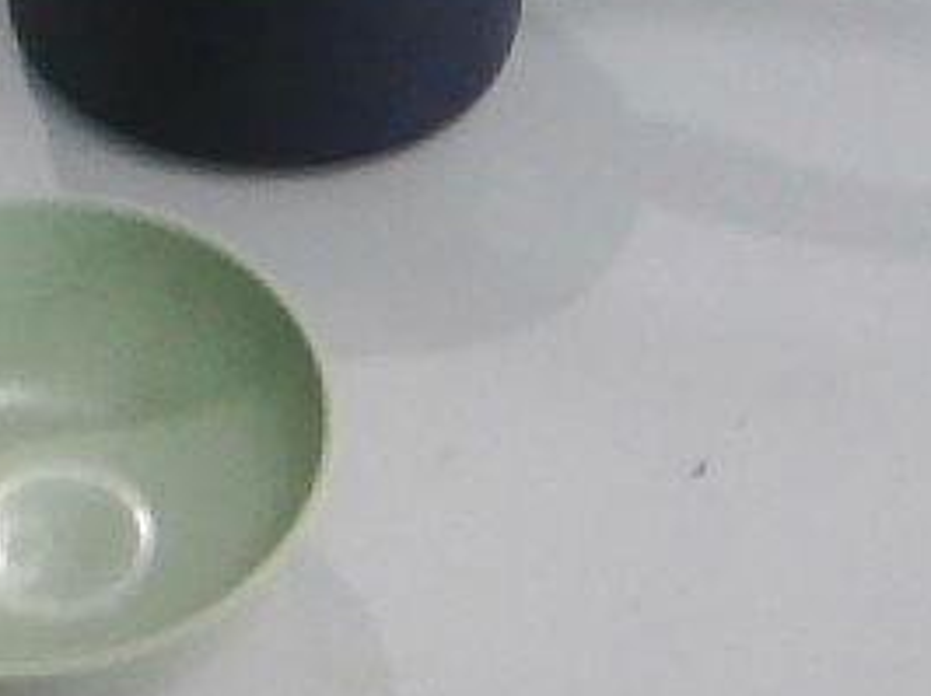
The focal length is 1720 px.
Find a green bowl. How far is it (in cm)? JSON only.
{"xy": [19, 438], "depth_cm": 44.3}
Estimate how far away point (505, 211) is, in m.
0.505
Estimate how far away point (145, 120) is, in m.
0.498
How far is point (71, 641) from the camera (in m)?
0.407
